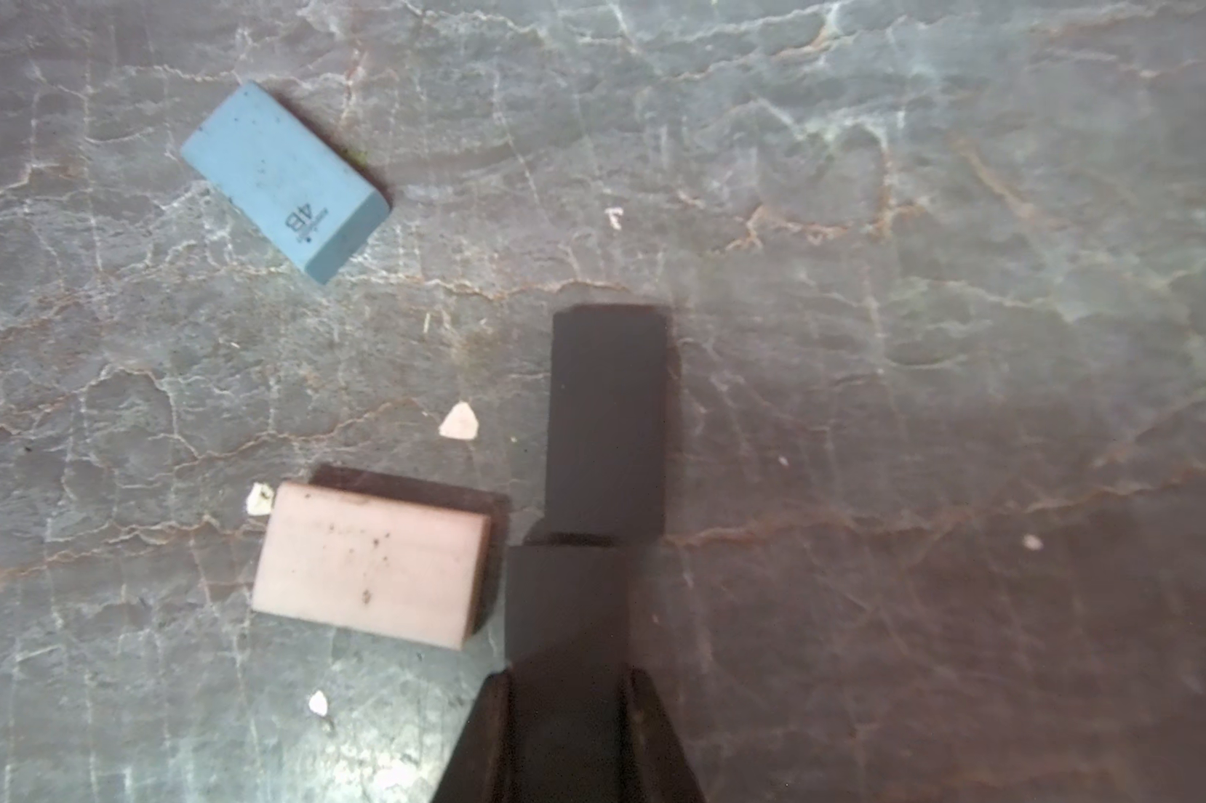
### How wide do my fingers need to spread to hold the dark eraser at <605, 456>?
roughly 2.4 cm

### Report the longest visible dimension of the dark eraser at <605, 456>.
About 4.6 cm, I think.

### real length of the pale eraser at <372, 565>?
It comes to about 4.5 cm.

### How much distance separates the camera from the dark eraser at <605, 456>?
I'd say 10.1 cm.

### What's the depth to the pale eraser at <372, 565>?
Roughly 9.9 cm from the viewpoint.

